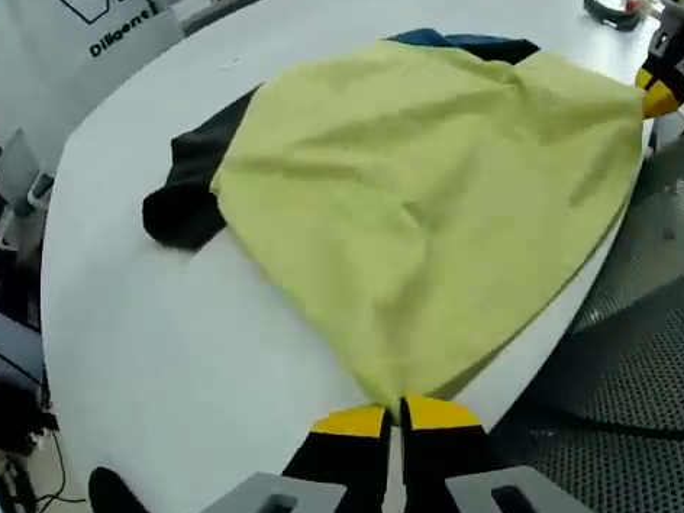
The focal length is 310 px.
Question: Tell me the distance from the viewpoint to point <442, 263>. Measure in m.
Answer: 0.178

Question: Distance between the yellow garment @ <431, 190> and the white table @ <160, 335> please
Measure in m.
Answer: 0.235

Question: Work out how far the dark garment @ <190, 183> is from the camera's viewpoint. Measure in m.
Answer: 0.245

Question: how far away is the white table @ <160, 335> from the camera in this shot
Measure in m.
Answer: 0.211

Question: nearer the camera? the yellow garment @ <431, 190> or point <499, 38>
Answer: yellow garment @ <431, 190>

Question: In this image, which is closer: point <200, 484> or point <151, 176>?
Answer: point <200, 484>

Question: Depth estimate for point <207, 34>, please. Measure in m.
Answer: 0.676

